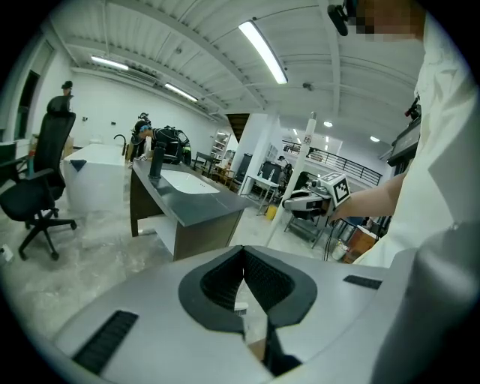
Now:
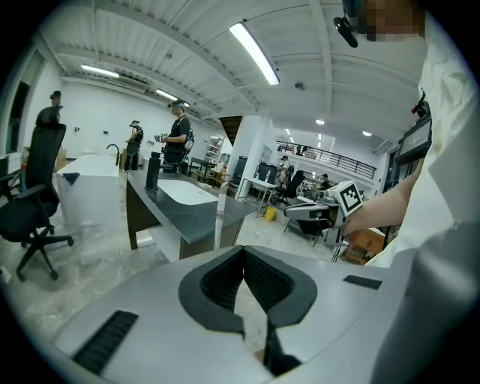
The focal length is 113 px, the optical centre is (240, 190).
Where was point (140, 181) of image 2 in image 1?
[144, 170]
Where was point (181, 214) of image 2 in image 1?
[181, 201]
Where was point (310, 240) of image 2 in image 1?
[309, 242]
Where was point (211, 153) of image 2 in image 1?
[217, 149]
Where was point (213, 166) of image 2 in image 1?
[218, 161]
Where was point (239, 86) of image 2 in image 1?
[247, 84]
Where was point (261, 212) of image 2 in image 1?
[262, 210]
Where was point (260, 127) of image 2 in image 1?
[267, 126]
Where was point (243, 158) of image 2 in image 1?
[248, 156]
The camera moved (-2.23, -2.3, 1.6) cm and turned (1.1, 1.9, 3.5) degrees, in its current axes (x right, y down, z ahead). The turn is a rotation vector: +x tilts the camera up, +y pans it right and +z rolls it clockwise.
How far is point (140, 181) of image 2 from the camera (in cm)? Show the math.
In image 1: (144, 170)
Lens distortion: too large to triangulate
Estimated depth ≈ 52.2 cm
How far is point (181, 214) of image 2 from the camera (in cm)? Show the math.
In image 1: (181, 201)
Lens distortion: too large to triangulate
Estimated depth ≈ 37.2 cm
